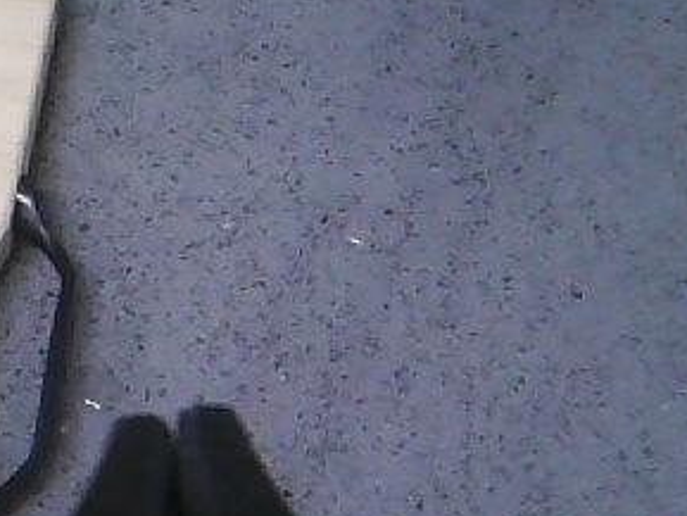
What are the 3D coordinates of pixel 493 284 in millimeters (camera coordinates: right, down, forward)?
(44, 7, 356)

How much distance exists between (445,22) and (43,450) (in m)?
0.205

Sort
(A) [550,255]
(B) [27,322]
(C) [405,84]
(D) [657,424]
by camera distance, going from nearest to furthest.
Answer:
(B) [27,322] < (D) [657,424] < (A) [550,255] < (C) [405,84]

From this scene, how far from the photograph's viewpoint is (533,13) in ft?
1.361

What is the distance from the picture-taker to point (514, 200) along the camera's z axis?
1.223ft

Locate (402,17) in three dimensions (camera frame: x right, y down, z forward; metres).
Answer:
(0.020, -0.083, 0.404)

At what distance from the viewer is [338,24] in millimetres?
397

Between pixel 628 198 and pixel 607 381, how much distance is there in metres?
0.065

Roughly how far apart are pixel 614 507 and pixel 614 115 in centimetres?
13.4

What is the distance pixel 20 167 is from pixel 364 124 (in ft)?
0.371

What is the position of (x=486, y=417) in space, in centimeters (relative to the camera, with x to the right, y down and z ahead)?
(3.9, 4.4, 33.4)

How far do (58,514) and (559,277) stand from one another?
0.534ft

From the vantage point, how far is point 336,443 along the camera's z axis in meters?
0.322

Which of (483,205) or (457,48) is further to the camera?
(457,48)

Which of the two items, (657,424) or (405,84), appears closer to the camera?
(657,424)

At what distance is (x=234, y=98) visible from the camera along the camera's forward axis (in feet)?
1.227

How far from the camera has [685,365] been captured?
0.354m

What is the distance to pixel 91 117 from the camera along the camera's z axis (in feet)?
1.183

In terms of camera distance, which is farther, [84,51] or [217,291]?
[84,51]

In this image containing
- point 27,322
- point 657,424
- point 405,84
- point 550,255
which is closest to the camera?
point 27,322

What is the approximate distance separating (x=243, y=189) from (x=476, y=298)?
0.251 ft

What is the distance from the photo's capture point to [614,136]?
1.288ft

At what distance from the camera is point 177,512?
0.094 m
